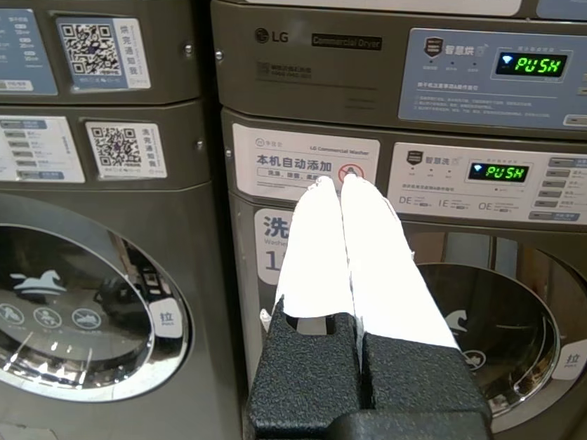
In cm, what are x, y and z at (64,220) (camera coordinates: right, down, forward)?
(-37.2, -0.1, 74.7)

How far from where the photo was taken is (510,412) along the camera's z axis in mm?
883

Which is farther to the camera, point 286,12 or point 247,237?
point 247,237

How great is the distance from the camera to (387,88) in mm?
526

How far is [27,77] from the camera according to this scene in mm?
592

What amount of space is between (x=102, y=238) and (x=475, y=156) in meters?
0.592

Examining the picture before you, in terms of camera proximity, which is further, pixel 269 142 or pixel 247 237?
pixel 247 237

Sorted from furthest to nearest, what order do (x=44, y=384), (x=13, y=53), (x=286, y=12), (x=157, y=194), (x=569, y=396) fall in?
(x=44, y=384)
(x=569, y=396)
(x=157, y=194)
(x=13, y=53)
(x=286, y=12)

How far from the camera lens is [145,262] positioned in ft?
2.604

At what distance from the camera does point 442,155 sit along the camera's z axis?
22.27 inches

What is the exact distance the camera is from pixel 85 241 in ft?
2.540

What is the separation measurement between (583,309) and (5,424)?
1.321 meters

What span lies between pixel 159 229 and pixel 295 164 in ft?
0.895

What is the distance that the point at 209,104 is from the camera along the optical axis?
0.647 m

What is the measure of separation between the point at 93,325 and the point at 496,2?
34.35 inches

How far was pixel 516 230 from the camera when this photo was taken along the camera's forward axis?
0.623 meters

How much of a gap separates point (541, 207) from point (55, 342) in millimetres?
933

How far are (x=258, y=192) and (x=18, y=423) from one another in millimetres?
971

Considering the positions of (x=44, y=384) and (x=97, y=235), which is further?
(x=44, y=384)

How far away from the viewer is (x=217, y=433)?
1126 mm

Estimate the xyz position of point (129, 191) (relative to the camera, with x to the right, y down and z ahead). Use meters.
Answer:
(-0.251, -0.045, 0.703)

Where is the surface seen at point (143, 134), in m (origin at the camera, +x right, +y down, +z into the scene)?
(-0.210, -0.121, 0.643)

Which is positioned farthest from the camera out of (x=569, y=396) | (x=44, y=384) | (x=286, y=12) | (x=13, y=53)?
(x=44, y=384)
